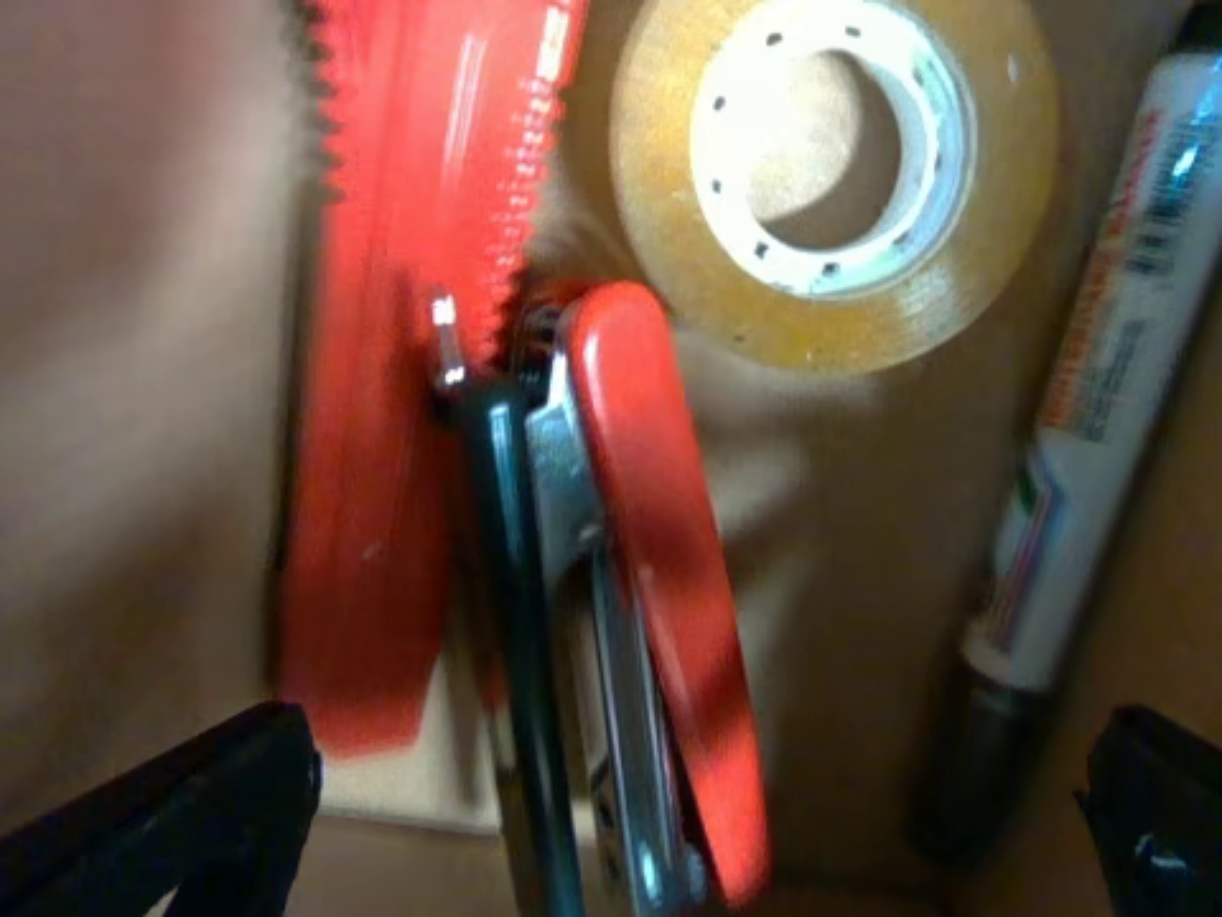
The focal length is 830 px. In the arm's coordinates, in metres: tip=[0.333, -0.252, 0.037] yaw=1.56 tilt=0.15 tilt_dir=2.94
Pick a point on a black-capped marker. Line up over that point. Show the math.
Black-capped marker: at (1111, 411)
Where the gripper would land: (682, 694)
Error right in the image: about 0.061 m
Error up in the image: about 0.033 m
Image right, in the arm's axes = (cos(yaw), sin(yaw)) = (cos(1.56), sin(1.56)) = (0.011, 1.000)
Image up, in the arm's axes = (-sin(yaw), cos(yaw)) = (-1.000, 0.011)
Move = error right * image right + error up * image up = 0.061 * (0.011, 1.000) + 0.033 * (-1.000, 0.011) = (-0.032, 0.061) m
Target = tip + move = (0.333, -0.252) + (-0.032, 0.061) = (0.301, -0.191) m
Distance to move = sqrt((-0.032)^2 + 0.061^2) = 0.069 m
Lined up before moving (within 0.02 m)? 0.069 >= 0.02, so no
